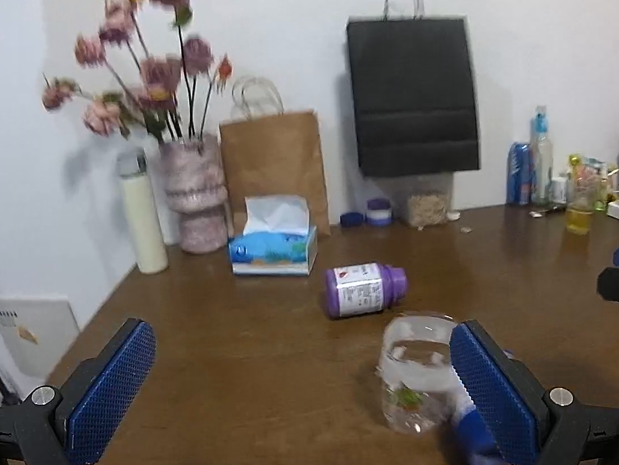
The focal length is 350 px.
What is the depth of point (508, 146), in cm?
78.9
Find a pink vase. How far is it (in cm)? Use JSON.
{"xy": [191, 164], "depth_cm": 64.4}
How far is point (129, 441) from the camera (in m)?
0.252
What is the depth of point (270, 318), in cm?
45.6
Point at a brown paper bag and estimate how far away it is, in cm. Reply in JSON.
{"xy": [274, 154], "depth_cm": 71.0}
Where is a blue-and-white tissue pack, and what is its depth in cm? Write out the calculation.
Pixel: (276, 244)
Opposite edges: (272, 275), (273, 196)
Apparent span = sqrt((273 - 272)^2 + (275 - 196)^2) = 79 px
Physical span: about 13.7 cm
Distance from the camera = focal length * physical span / apparent span = 350 * 13.7 / 79 = 60.7 cm
